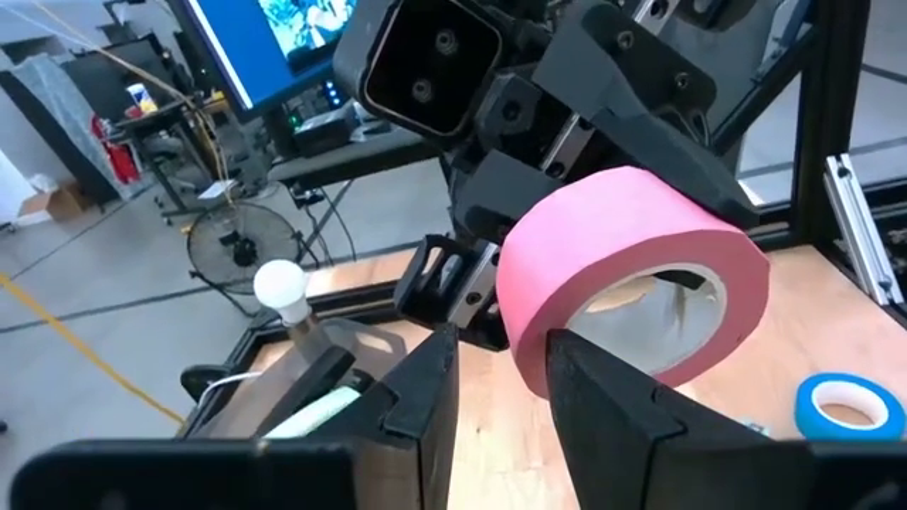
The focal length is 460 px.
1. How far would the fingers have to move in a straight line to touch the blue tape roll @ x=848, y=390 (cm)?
37.7
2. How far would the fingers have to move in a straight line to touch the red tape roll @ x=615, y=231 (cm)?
3.7
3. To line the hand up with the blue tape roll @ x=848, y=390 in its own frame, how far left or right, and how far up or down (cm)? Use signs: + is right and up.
(28.5, -15.4)
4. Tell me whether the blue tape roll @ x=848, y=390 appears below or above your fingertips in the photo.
below
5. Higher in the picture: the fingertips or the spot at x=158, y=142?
the spot at x=158, y=142
